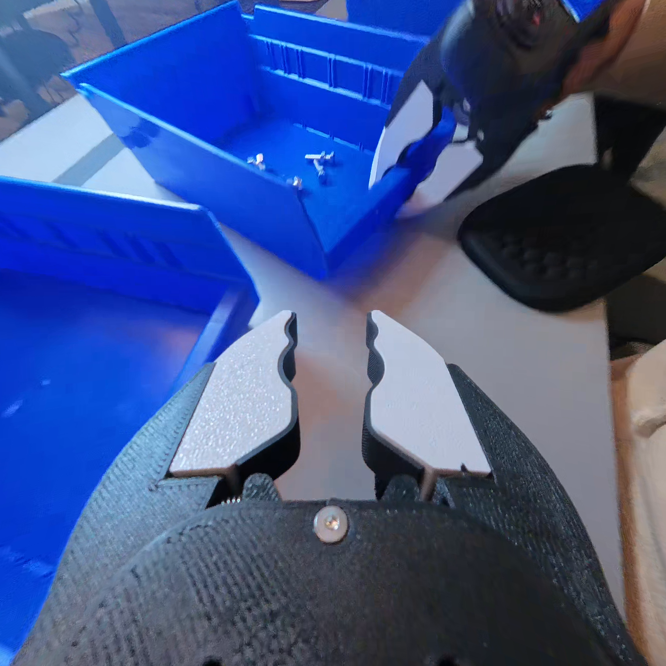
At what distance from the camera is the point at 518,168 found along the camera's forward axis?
0.314 meters

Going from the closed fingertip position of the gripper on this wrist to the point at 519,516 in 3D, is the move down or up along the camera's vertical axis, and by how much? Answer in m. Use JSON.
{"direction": "down", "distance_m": 0.045}

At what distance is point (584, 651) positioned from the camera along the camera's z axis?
0.038m

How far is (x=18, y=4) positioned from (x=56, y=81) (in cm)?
77.0

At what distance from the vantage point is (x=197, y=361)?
0.555 feet

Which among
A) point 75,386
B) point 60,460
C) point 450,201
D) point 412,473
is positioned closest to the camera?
point 412,473

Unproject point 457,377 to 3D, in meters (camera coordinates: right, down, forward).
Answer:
(0.039, 0.014, 0.088)

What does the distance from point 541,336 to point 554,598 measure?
0.224 m

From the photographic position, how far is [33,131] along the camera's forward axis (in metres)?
0.406

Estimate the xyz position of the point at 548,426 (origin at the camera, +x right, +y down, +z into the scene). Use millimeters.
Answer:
(146, 63, 189)

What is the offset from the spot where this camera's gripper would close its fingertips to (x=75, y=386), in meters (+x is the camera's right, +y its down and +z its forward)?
(-0.201, 0.050, 0.074)

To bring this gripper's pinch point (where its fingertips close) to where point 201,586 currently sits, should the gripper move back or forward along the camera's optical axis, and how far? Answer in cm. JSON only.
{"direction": "back", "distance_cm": 10.2}

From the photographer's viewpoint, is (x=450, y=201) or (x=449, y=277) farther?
(x=450, y=201)

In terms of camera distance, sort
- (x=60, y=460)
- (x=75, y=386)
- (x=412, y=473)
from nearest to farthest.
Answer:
(x=412, y=473)
(x=60, y=460)
(x=75, y=386)

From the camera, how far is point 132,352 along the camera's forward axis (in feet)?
0.755

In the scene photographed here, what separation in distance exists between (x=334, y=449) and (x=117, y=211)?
204mm

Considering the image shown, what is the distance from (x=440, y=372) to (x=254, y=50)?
0.459 meters

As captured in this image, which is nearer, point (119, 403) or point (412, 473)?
point (412, 473)

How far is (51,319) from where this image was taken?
249 mm

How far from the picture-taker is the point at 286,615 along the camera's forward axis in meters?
0.040

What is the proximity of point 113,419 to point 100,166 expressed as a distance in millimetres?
346

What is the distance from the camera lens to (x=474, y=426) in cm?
7.3

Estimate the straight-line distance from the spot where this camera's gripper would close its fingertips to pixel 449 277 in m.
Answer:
0.155

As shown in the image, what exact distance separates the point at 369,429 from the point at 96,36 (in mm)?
3985

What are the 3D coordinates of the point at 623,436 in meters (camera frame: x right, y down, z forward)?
(0.190, 0.068, 0.183)

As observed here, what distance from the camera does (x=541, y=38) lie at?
10.9 cm

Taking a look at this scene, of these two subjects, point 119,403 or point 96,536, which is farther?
point 119,403
